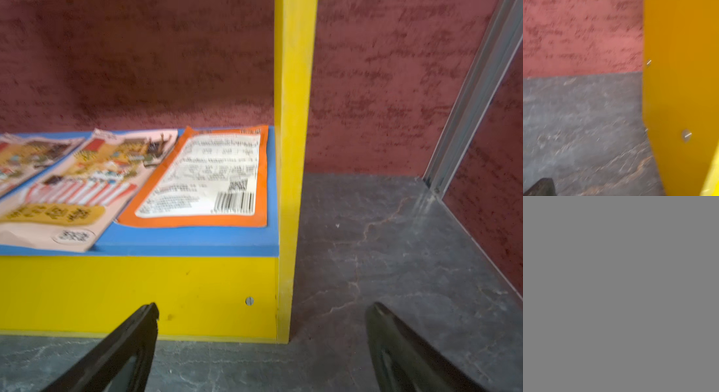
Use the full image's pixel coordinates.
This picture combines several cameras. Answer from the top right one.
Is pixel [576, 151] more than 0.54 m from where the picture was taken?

nope

